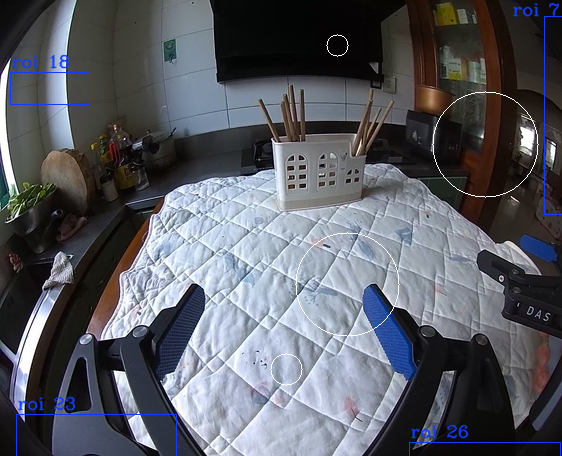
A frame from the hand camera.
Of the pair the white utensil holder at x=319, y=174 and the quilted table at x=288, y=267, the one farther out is the white utensil holder.
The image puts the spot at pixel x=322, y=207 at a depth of 45.4 cm.
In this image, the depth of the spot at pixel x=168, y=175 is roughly 82.8 cm.
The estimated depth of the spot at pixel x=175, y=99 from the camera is 90.0 cm.
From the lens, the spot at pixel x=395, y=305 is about 23.4 cm away.
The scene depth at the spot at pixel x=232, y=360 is 19.1 cm.
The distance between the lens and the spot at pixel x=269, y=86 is 96.1 cm.
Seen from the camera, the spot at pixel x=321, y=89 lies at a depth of 100.2 cm.
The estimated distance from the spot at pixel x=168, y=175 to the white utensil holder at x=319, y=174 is 71.3 cm.
